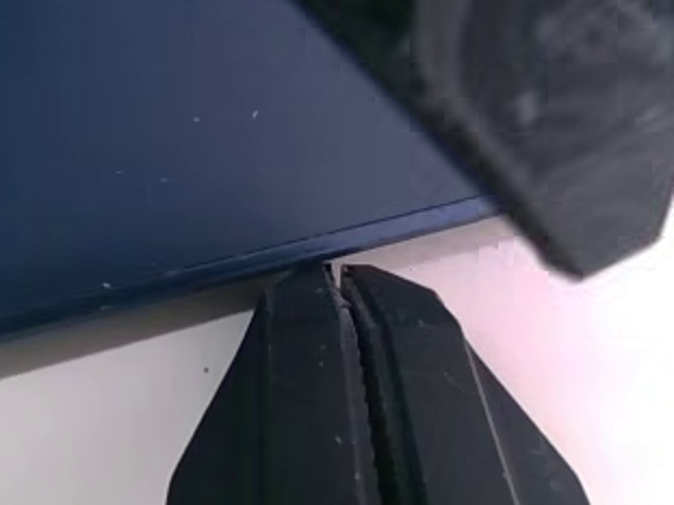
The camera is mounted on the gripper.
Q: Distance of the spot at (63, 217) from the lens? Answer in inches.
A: It's 3 inches away.
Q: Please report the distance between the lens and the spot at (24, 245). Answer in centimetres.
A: It's 8 centimetres away.
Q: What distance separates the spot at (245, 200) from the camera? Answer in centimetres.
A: That's 9 centimetres.
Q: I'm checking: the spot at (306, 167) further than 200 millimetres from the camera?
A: no
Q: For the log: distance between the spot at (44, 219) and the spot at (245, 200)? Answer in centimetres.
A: Close to 2 centimetres.
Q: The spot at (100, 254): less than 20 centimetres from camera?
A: yes
